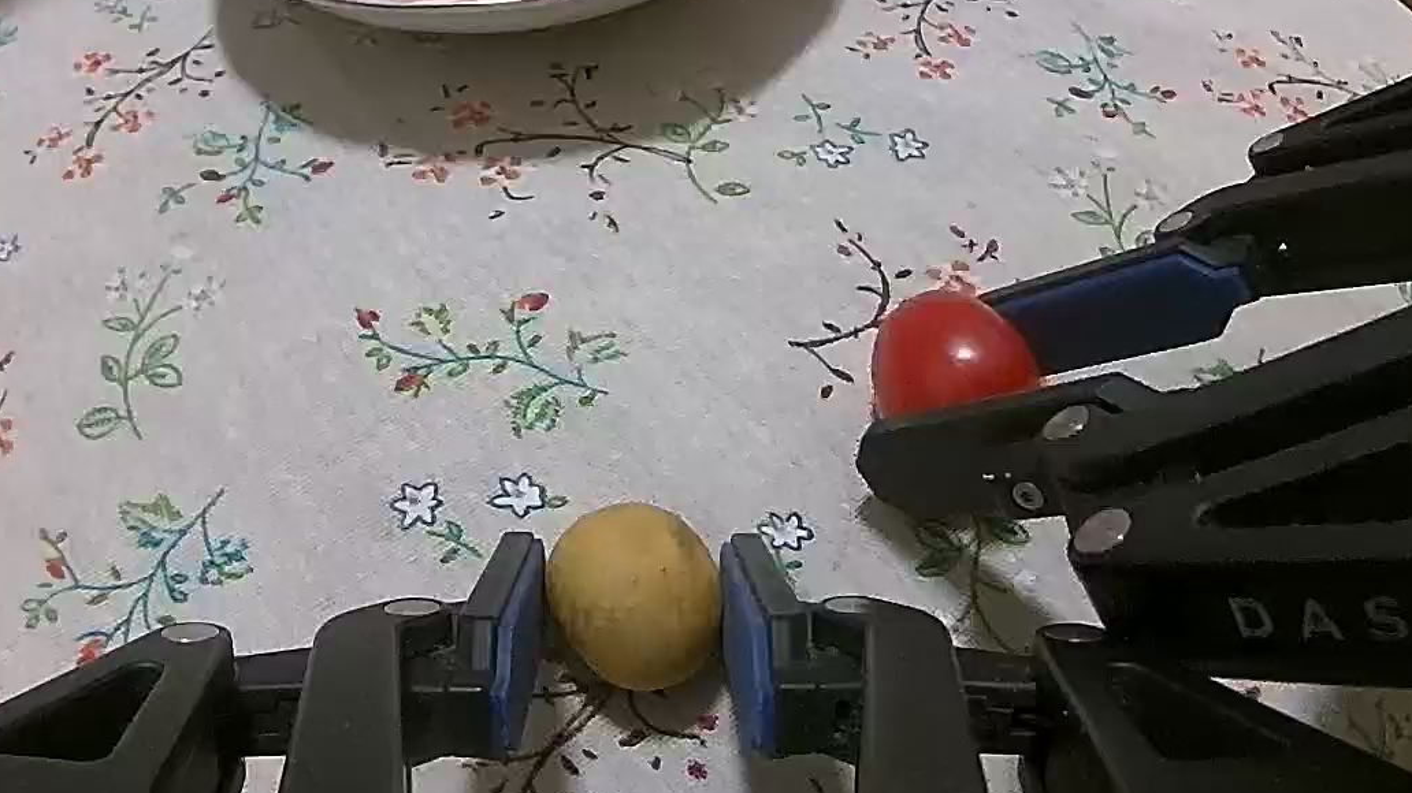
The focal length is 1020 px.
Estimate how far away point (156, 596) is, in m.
0.17
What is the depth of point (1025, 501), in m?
0.14
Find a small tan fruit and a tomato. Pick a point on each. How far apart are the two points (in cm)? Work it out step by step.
Small tan fruit: pixel (630, 588), depth ≈ 14.3 cm
Tomato: pixel (942, 347), depth ≈ 17.0 cm
Gap across the image ≈ 6.3 cm
Depth gap = 17.0 − 14.3 = 2.7 cm
Total distance = √(gap across the image² + depth gap²) = √(6.3² + 2.7²) = 6.9 cm
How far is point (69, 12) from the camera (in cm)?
27.3
